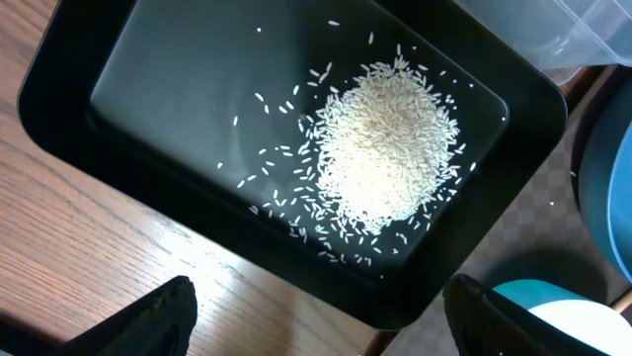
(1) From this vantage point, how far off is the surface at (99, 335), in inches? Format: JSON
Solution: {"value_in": 2.5}
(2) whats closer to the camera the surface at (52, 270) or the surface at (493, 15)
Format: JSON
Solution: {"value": "surface at (493, 15)"}
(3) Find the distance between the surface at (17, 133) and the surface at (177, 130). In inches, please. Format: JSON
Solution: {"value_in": 4.1}
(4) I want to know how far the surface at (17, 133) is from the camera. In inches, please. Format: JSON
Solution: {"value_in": 8.2}
